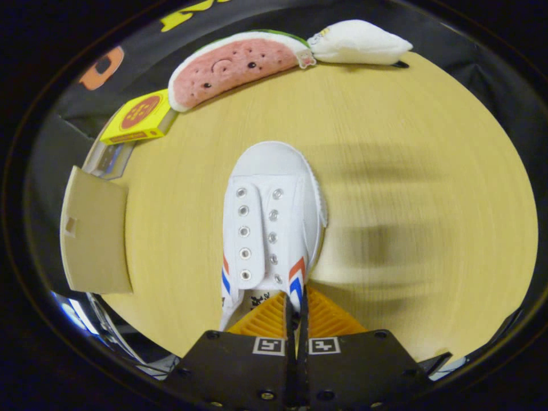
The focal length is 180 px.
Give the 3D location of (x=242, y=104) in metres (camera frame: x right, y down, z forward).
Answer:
(-0.061, -0.199, 0.270)

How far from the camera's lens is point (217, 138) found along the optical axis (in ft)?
0.84

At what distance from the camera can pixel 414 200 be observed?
0.453ft

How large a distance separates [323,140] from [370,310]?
209mm

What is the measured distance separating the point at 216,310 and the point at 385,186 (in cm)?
23.6

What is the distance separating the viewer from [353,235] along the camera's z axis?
5.89 inches

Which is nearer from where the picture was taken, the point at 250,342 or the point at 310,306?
the point at 250,342

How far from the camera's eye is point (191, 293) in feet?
0.61

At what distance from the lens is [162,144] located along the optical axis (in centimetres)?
32.6

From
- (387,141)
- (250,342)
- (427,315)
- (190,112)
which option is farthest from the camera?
(190,112)

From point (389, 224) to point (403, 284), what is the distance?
0.07m

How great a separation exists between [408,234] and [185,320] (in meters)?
0.29

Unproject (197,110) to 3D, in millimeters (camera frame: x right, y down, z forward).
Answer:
(-174, -231, 318)

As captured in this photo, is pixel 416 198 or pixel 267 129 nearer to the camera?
pixel 416 198

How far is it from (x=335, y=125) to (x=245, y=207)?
156 mm

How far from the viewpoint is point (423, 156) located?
0.15m

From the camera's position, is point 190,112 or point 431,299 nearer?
point 431,299

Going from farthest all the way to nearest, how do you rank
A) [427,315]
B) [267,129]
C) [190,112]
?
1. [190,112]
2. [267,129]
3. [427,315]

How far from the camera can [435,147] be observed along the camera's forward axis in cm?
14.4

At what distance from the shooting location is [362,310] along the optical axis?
12.3cm

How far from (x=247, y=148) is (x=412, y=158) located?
0.20m

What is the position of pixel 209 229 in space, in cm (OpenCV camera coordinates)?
(-7.5, 3.1, 20.3)

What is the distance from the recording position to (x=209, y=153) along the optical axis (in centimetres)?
25.1
